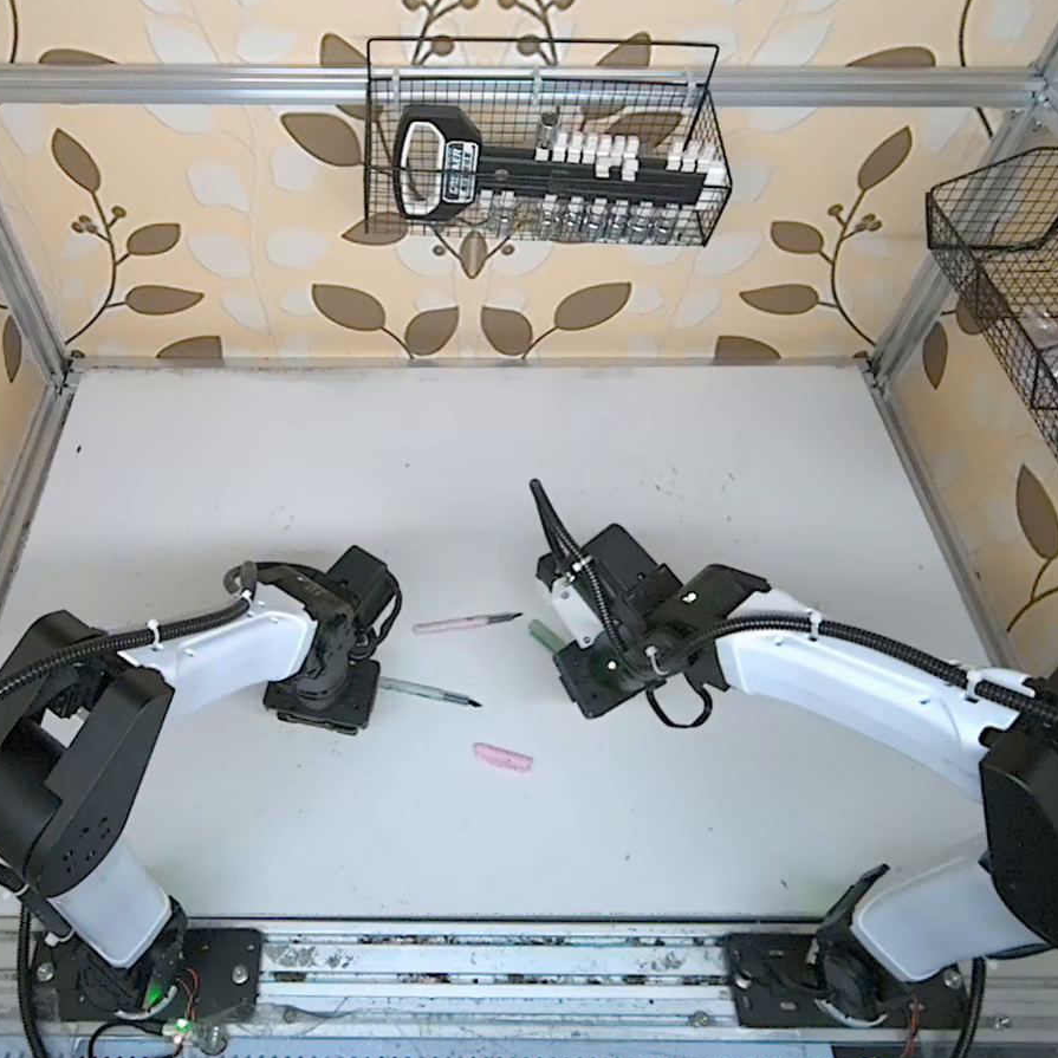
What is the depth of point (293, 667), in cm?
64.6
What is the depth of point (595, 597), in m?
0.696
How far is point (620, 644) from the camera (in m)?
0.675
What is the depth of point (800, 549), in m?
1.029
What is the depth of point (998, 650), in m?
1.000
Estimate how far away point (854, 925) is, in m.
0.642
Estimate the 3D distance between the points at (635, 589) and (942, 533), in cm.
64.5
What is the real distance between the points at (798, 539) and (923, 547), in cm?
15.1
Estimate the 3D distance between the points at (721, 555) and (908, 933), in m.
0.467
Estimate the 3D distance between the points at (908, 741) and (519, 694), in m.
0.451
